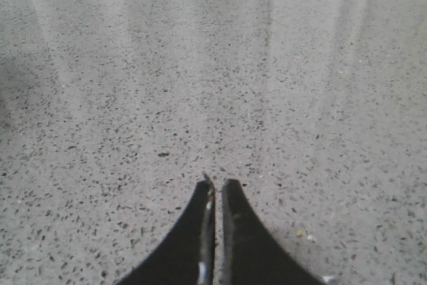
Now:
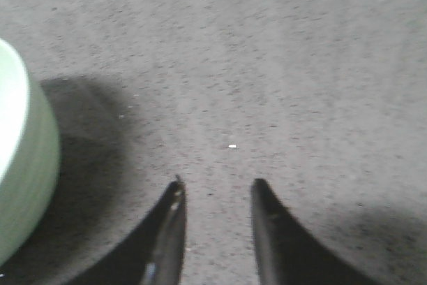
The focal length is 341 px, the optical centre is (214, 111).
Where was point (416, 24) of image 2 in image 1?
[307, 29]
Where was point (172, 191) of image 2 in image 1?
on the gripper
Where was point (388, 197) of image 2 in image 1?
[279, 139]
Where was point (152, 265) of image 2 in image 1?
on the gripper
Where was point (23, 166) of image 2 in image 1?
out of view
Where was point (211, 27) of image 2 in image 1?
[116, 27]
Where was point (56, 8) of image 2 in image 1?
out of view
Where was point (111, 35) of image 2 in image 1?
[5, 30]
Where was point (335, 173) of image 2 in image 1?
[225, 123]
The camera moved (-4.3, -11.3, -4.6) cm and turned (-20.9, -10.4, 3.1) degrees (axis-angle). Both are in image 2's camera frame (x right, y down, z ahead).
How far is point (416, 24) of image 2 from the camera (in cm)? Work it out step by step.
Match in image 1: (307, 29)
Lens distortion: small
Without the rotation = (307, 29) rotated by (20.9, 10.4, -3.1) degrees = (394, -146)
Parallax in y = -146 − 24 = -170 px
Pixels from centre = -146 − 111 = -257 px
Depth = (focal length × move down − pixels from centre × move ahead) ÷ parallax = (341 × (-11.3) − (-257) × (-4.6)) ÷ (-170) = (-3853.3 − 1182.2) ÷ (-170) = -5035.5 ÷ (-170) = 29.6 cm
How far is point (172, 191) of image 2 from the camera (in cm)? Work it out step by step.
Match in image 1: it moves with the camera, so can't triangulate
Depth by eye ≈ 10.5 cm
